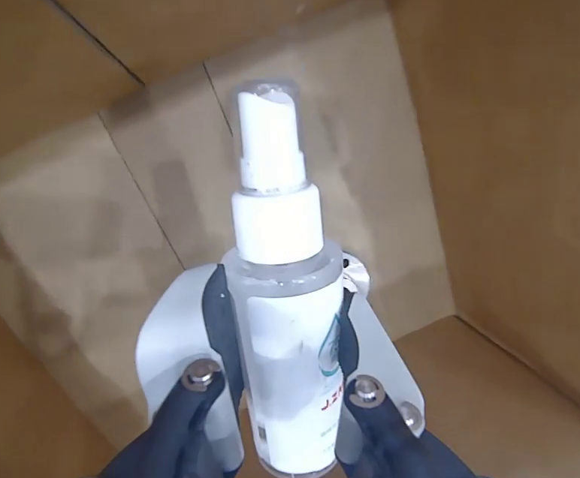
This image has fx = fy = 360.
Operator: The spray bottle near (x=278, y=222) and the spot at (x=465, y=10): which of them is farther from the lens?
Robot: the spot at (x=465, y=10)
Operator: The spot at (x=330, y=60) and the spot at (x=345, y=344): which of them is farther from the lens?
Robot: the spot at (x=330, y=60)
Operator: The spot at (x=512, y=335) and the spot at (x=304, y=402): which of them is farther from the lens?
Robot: the spot at (x=512, y=335)
